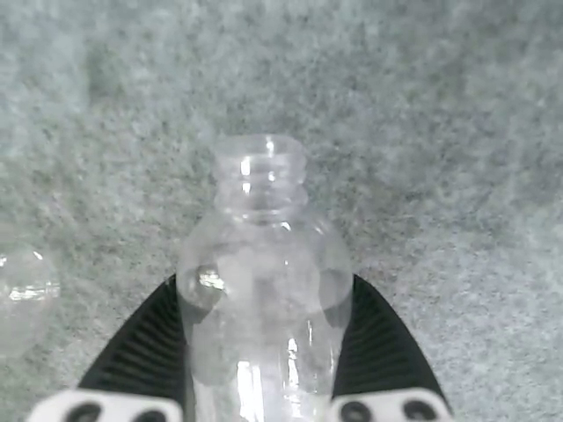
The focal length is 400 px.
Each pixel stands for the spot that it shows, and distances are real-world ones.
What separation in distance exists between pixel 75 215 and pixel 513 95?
5.35 inches

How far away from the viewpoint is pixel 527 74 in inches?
3.94

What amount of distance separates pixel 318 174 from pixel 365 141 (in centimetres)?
1.6

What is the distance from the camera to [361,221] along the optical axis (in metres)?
0.124

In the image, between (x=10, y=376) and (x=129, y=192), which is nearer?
(x=129, y=192)

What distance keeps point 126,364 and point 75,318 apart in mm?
87

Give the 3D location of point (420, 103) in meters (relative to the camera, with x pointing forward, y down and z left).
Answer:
(0.106, -0.029, -0.035)

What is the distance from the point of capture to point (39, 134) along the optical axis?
120 millimetres

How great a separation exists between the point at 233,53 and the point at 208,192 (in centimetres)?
4.2

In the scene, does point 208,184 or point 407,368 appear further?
point 208,184

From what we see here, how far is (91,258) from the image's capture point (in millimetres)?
140

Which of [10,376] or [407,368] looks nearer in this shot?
[407,368]

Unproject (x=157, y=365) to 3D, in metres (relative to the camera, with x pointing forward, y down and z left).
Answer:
(0.087, 0.033, 0.029)

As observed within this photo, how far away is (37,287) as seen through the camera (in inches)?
5.87

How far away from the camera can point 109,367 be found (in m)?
0.082

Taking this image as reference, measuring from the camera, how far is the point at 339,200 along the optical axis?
12.1 centimetres

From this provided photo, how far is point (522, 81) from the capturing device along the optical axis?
101mm
